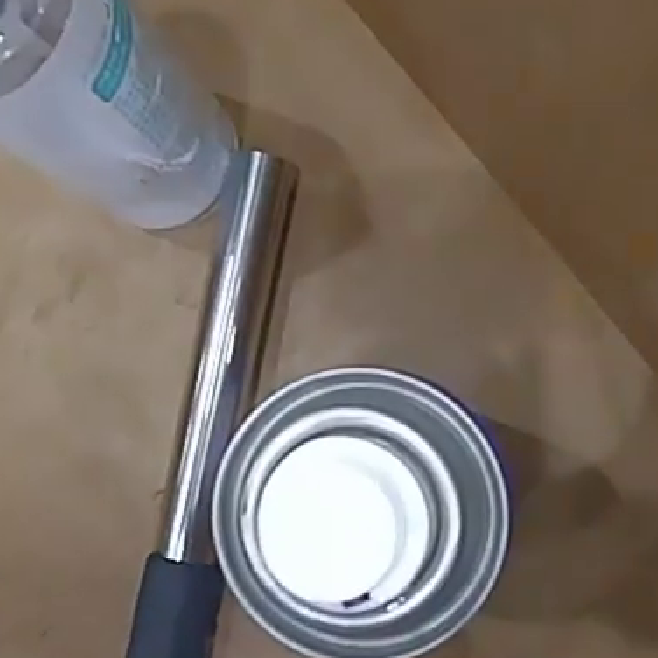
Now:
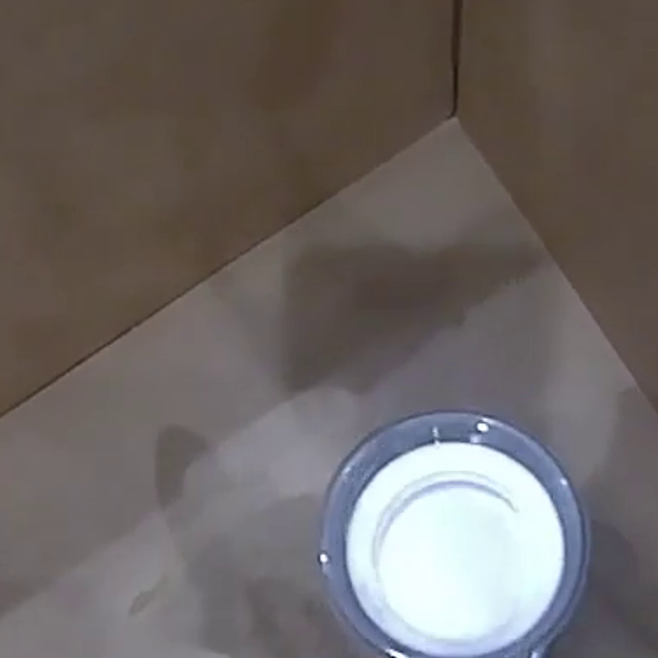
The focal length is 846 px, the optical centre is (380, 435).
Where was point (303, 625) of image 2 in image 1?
[59, 277]
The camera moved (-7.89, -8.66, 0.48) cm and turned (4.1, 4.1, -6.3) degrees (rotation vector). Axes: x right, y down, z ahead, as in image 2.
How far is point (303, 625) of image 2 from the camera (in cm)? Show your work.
Same point in image 1: (59, 277)
Lens distortion: small
Without the rotation = (59, 277) rotated by (-4.1, -4.1, 6.3) degrees = (9, 297)
Parallax in y = 297 - 625 = -328 px
Pixels from centre = 297 - 435 = -138 px
Depth = (focal length · move down - pixels from centre · move ahead) / parallax = (846 · (-8.66) - (-138) · 0.48) / (-328) = (-7326.36 - (-66.24)) / (-328) = -7260.12 / (-328) = 22.1 cm
